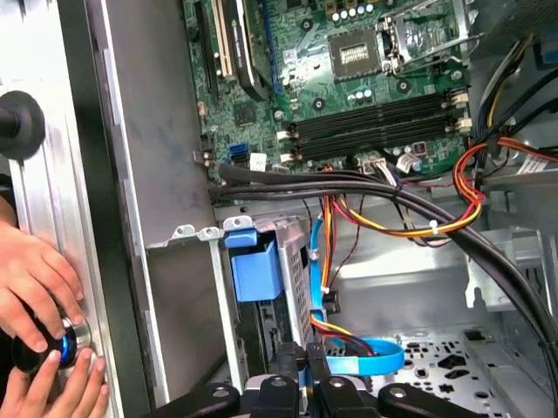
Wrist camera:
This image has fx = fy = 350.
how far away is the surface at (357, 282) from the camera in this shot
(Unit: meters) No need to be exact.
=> 0.33 meters
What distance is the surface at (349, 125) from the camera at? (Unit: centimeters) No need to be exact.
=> 31 centimeters
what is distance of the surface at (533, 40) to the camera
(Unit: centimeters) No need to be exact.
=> 27 centimeters
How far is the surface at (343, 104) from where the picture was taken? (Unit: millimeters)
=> 312 millimeters
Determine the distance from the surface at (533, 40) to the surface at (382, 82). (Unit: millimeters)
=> 118 millimeters
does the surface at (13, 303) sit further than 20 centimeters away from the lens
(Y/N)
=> Y
